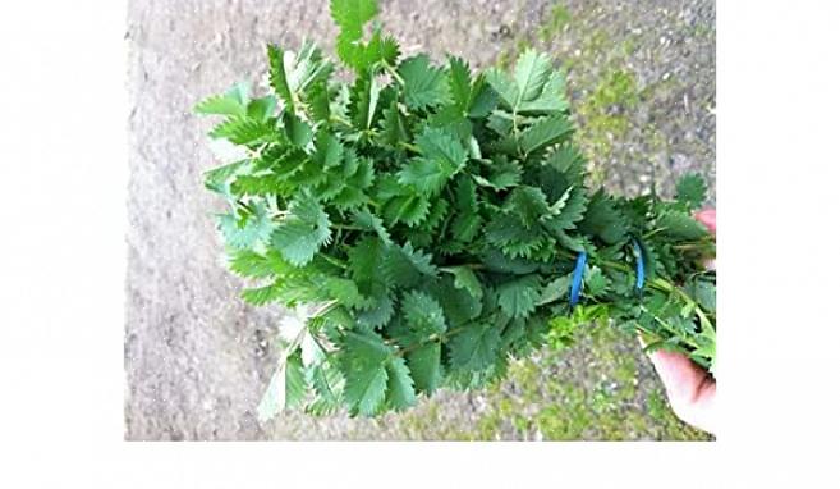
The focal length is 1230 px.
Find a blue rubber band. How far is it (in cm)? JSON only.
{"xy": [577, 278], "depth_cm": 70.4}
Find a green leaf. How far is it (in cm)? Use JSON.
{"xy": [365, 373], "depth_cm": 65.4}
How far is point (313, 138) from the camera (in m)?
0.649
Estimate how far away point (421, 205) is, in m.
0.656
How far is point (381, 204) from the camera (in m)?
0.662
